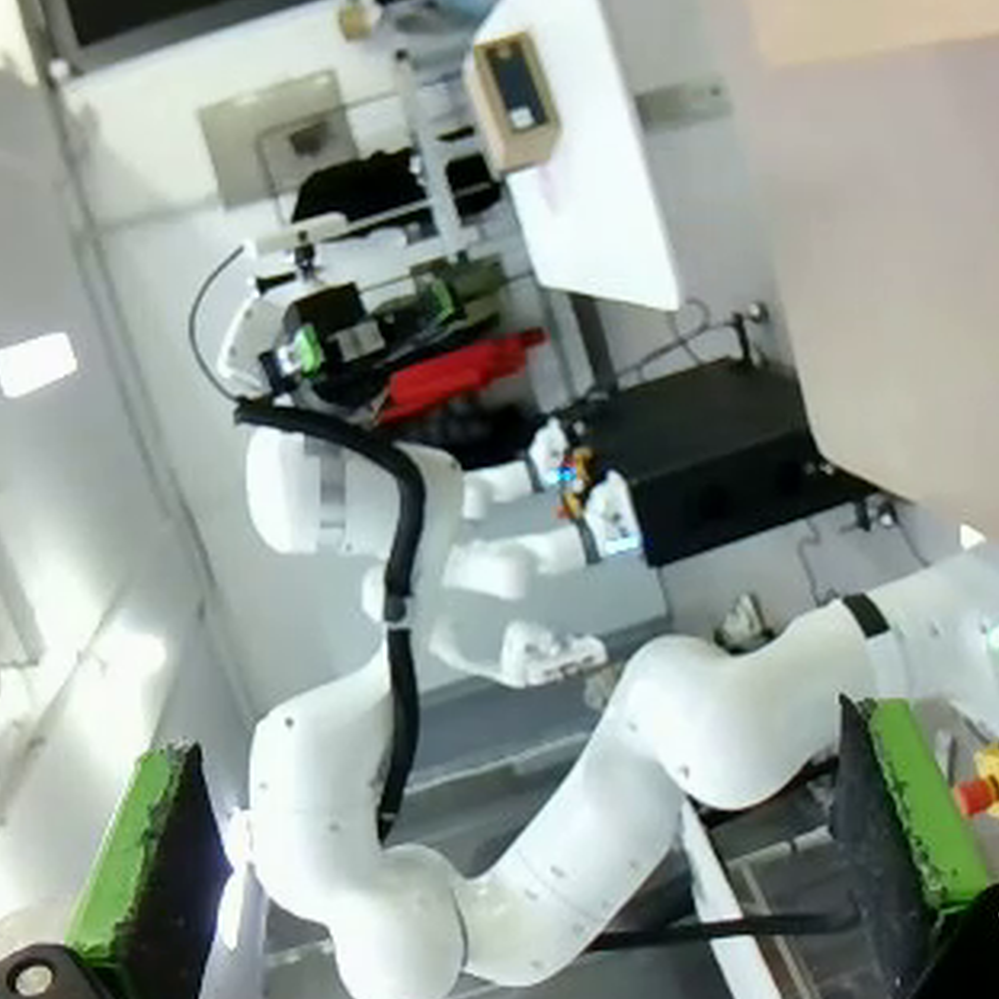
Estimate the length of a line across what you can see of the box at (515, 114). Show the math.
Real span ≈ 23.4 cm
Endpoints: (492, 43), (532, 164)
Span in pixels = sqrt((532 - 492)^2 + (164 - 43)^2) = 127 px
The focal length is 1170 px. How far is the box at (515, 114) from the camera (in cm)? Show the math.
Depth = focal length * real span / span in pixels = 1170 * 23.4 / 127 = 215.6 cm
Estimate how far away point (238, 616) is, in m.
6.04
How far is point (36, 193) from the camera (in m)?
4.90
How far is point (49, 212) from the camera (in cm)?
505.3
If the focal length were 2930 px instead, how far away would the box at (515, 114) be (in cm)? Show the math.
Depth = focal length * real span / span in pixels = 2930 * 23.4 / 127 = 539.9 cm
